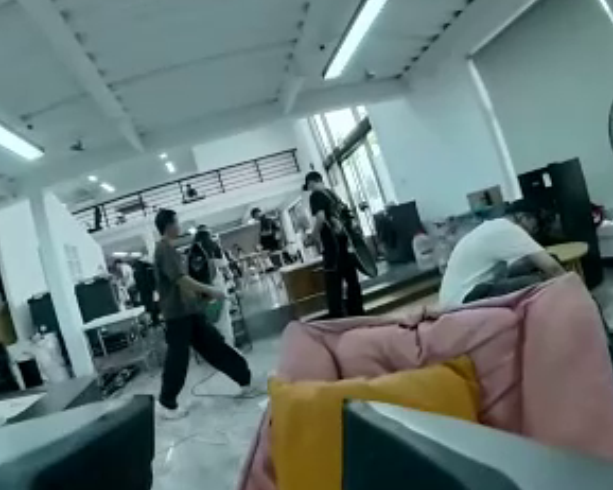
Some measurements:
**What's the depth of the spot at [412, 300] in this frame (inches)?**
153.0in

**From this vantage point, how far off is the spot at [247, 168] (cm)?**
548.0cm

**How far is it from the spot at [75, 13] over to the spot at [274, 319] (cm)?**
365.3cm

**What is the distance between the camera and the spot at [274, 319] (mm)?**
3912mm

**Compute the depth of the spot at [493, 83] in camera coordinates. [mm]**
3400mm

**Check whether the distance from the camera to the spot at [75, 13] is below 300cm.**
yep

